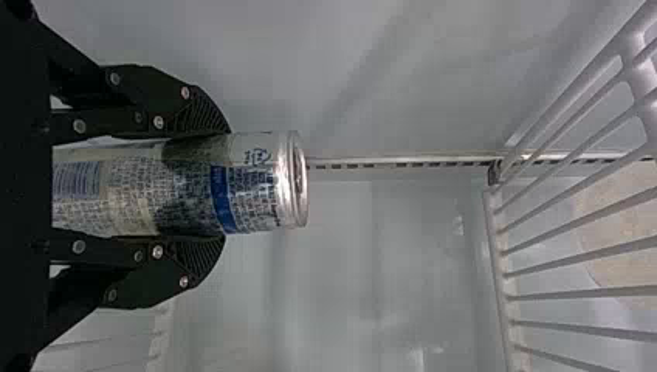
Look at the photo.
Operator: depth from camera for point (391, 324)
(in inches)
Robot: Roughly 11.3 inches.
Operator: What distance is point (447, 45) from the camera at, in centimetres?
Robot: I'd say 16.5 centimetres.
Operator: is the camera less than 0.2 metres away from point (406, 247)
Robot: no
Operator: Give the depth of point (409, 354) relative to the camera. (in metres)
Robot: Maybe 0.279 metres.
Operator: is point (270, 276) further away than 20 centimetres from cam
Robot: yes
